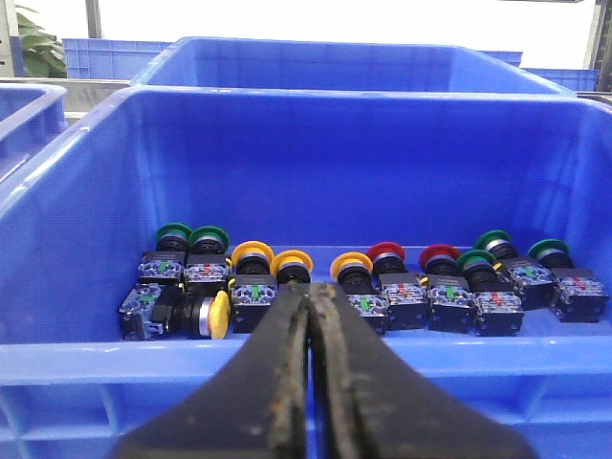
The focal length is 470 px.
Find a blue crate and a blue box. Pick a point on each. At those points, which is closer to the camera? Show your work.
Blue crate: pixel (222, 62), depth ≈ 70.8 cm
Blue box: pixel (32, 119), depth ≈ 33.8 cm
Compare the depths: 33.8 < 70.8
Answer: blue box
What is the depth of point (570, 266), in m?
0.426
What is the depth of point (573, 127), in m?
0.437
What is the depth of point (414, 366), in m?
0.140
